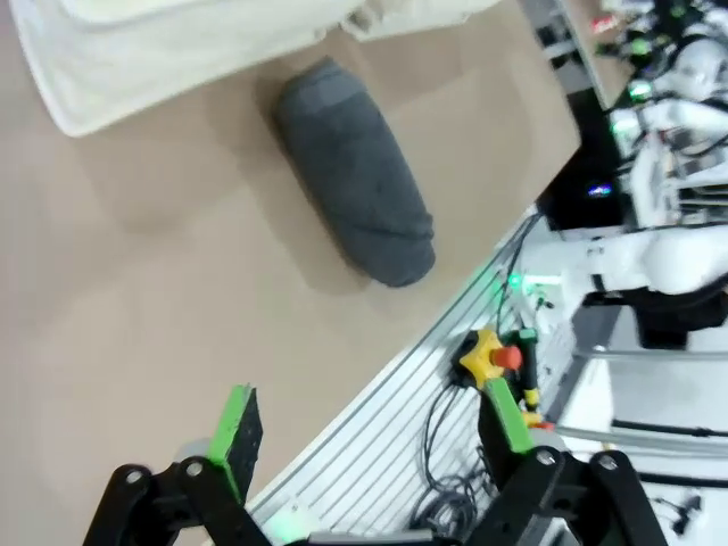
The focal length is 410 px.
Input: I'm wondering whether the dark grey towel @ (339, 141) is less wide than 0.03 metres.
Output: no
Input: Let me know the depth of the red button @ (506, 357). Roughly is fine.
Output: approx. 0.65 metres
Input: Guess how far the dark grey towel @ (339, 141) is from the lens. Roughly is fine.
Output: approx. 0.32 metres
